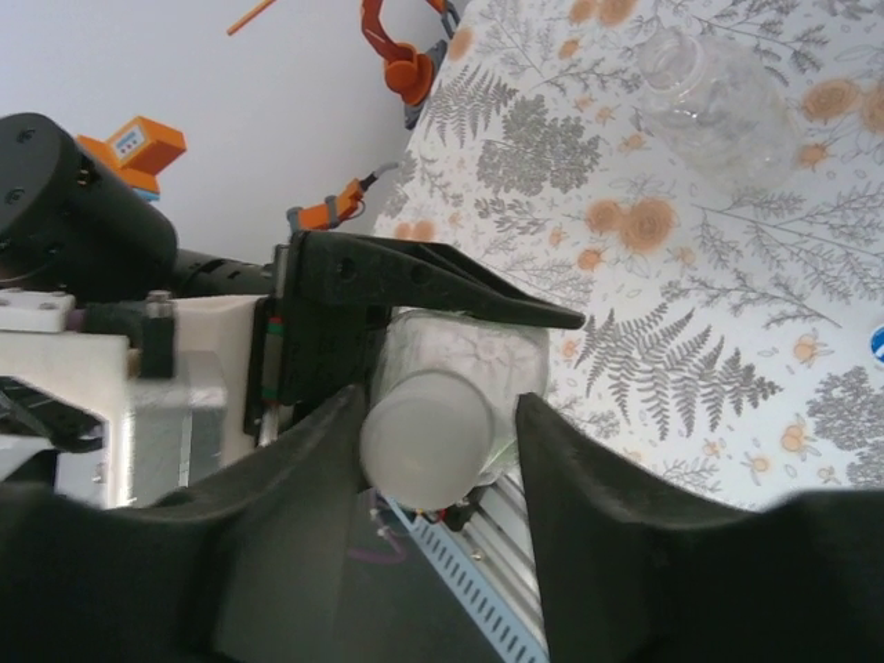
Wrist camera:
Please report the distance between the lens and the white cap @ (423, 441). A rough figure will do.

Roughly 0.14 meters.

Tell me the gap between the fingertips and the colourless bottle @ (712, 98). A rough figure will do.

Roughly 0.25 meters.

